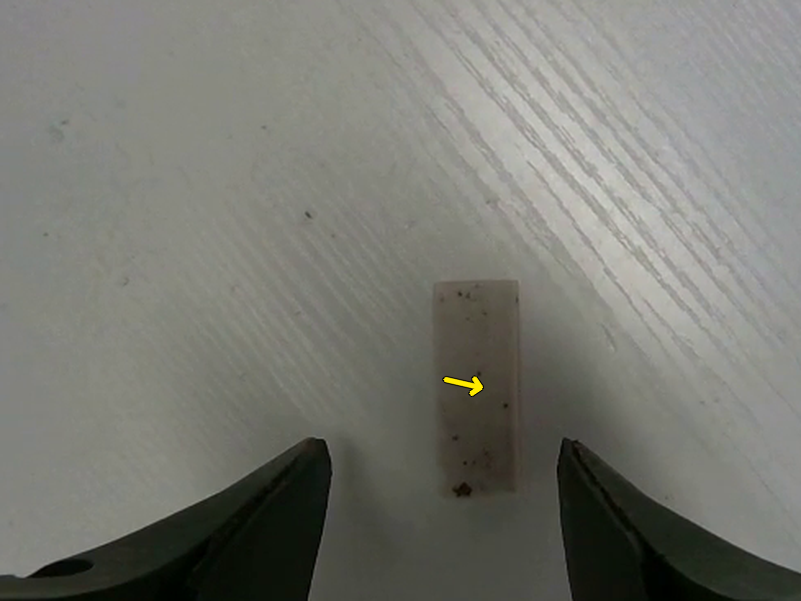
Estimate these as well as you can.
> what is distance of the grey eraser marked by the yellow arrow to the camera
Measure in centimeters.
15.9 centimetres
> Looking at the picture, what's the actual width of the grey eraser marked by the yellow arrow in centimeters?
2.1 centimetres
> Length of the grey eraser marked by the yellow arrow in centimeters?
5.3 centimetres
